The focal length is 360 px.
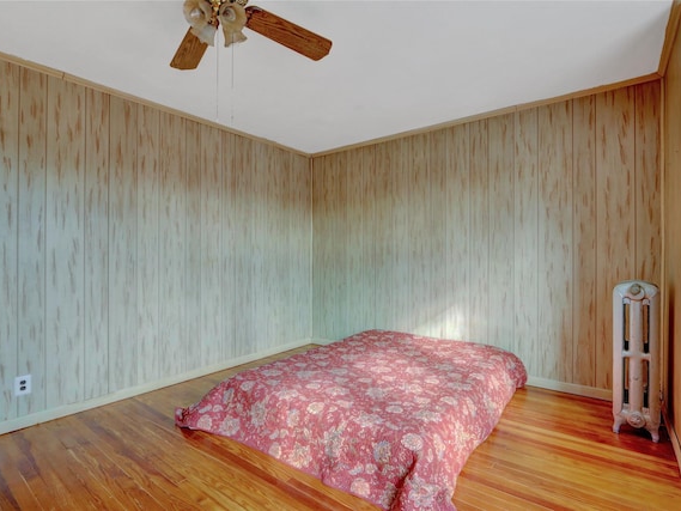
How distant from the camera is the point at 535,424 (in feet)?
8.23

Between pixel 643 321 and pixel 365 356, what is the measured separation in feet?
6.21

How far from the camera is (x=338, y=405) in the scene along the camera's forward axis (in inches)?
79.7

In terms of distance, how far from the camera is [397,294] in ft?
13.4

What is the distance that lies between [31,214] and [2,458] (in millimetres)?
1537

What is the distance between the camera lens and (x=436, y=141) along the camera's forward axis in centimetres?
380

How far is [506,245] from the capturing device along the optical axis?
337 cm

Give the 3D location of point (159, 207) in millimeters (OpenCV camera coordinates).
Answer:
(-1630, -431, 3203)

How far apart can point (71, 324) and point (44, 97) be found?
5.45ft

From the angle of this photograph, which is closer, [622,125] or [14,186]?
[14,186]

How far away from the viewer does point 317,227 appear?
15.7 feet

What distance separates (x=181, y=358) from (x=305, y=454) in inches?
75.2

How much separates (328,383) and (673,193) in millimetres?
2465

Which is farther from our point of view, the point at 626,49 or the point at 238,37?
the point at 626,49

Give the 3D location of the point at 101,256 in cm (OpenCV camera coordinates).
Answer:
(-191, 1, 282)

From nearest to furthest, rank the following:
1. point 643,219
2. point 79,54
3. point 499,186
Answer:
1. point 79,54
2. point 643,219
3. point 499,186

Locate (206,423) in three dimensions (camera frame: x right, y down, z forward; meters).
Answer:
(-0.89, 1.11, 2.35)

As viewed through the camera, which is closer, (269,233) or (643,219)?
(643,219)

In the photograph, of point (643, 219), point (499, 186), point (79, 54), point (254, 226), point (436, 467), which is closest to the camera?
point (436, 467)

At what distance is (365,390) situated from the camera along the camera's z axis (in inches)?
88.3

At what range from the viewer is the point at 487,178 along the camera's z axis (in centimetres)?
348

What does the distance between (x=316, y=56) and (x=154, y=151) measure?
1936mm

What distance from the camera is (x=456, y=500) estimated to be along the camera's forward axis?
172 cm
